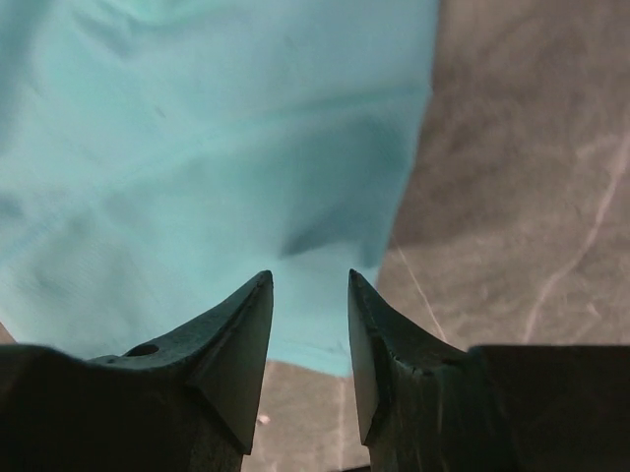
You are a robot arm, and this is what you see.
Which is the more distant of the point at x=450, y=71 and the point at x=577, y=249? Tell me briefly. The point at x=577, y=249 lies farther out.
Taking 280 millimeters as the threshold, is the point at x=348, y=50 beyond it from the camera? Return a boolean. False
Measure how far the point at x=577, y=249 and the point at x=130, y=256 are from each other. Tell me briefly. Just about 188 millimeters.
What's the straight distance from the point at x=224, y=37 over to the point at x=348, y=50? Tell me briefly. 39 millimeters
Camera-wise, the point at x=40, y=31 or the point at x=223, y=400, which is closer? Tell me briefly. The point at x=223, y=400 sits closer.
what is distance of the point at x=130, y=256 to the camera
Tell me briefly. About 164 millimeters from the camera.
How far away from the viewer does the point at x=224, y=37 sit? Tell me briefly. It's roughly 119 millimeters from the lens.
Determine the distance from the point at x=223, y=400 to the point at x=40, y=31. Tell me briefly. 124 millimeters
